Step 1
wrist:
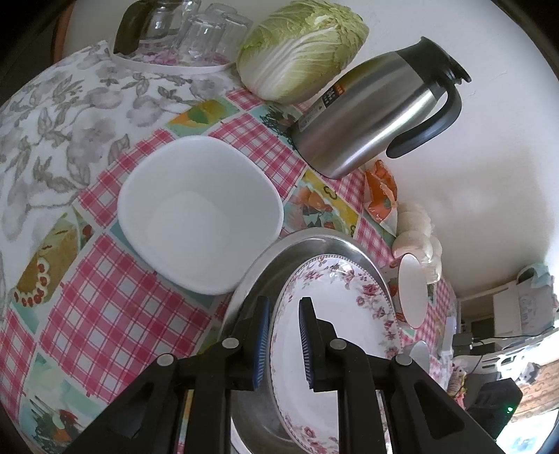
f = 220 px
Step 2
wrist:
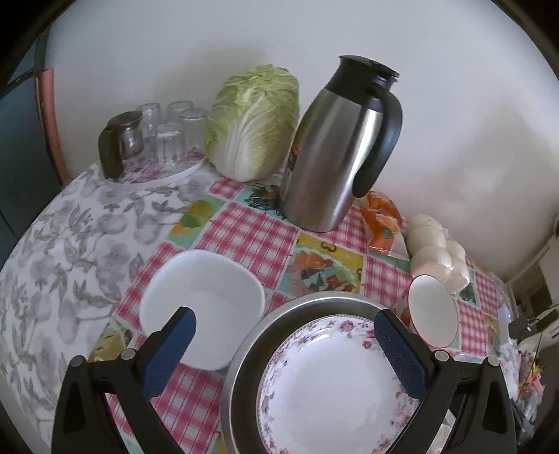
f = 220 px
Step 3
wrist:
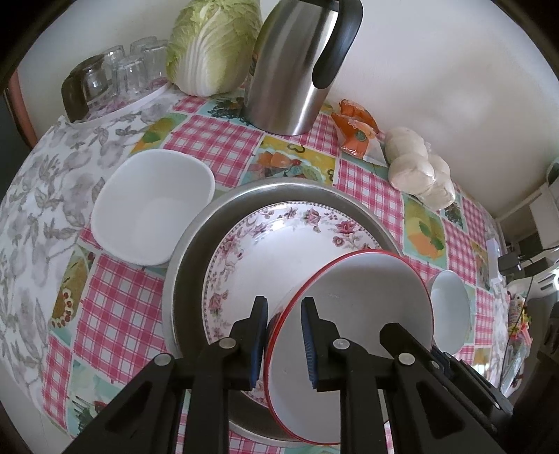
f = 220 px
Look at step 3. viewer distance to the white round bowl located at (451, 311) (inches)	9
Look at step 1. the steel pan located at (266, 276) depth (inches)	5
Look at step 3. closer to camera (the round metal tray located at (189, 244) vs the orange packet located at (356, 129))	round metal tray
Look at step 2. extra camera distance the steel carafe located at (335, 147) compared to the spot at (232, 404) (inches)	5
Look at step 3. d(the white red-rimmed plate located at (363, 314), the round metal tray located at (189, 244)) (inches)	5
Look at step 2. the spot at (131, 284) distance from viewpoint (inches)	9
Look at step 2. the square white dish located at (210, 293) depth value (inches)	9
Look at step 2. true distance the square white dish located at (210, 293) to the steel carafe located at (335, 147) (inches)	9
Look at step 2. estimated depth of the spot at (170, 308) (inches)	8
